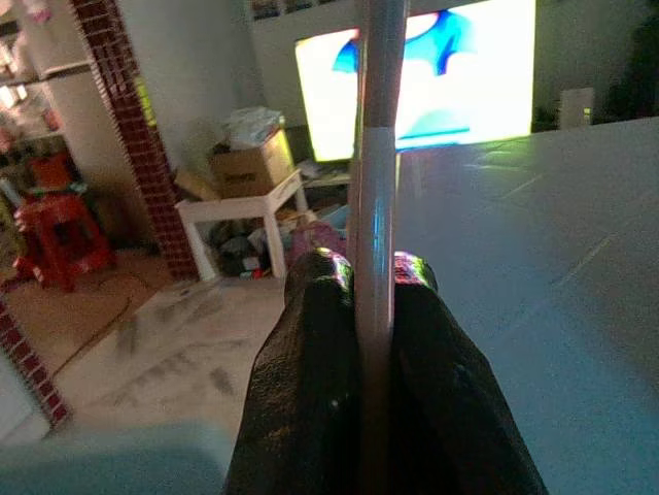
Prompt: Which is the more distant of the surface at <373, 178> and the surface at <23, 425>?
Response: the surface at <23, 425>

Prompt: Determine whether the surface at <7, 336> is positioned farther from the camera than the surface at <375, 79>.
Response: yes

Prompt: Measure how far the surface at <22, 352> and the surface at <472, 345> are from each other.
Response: approx. 59.5 inches

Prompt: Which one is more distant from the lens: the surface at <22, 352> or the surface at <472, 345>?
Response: the surface at <22, 352>

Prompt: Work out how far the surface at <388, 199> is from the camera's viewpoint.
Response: approx. 2.7 inches

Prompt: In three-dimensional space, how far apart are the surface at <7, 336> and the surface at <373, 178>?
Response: approx. 58.2 inches

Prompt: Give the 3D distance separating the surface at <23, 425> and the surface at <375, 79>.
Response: approx. 61.6 inches

